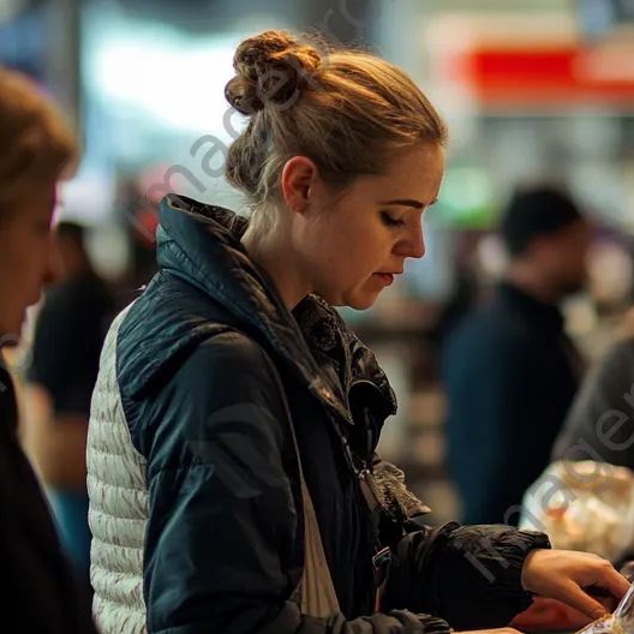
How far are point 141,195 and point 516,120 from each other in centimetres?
275

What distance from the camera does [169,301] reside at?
77.2 inches

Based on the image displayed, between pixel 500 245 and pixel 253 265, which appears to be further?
pixel 500 245

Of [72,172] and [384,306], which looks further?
[384,306]

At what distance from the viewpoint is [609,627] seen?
6.95ft

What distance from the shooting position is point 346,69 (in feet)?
6.83

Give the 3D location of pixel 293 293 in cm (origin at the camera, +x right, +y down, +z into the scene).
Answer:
(-3, -3, 210)

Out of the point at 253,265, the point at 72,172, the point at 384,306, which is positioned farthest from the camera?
the point at 384,306

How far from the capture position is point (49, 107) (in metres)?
1.62

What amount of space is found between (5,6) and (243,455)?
23.3ft

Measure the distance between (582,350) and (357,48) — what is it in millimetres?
6458

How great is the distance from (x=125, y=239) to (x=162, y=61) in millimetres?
2244

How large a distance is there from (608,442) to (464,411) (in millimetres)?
1484

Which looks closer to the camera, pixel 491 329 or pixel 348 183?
pixel 348 183

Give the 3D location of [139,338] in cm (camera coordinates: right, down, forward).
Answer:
(-22, 3, 194)

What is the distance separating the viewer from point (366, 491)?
2.09m

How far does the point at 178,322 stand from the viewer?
1913 mm

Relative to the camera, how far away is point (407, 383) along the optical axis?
9962 millimetres

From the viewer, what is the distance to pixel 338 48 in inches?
88.1

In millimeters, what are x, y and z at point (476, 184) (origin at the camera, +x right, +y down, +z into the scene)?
(1179, -982, 11651)

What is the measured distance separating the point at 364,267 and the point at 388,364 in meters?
7.89

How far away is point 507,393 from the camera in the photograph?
470 cm

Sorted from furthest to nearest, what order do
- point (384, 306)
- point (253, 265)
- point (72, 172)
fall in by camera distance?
point (384, 306), point (253, 265), point (72, 172)
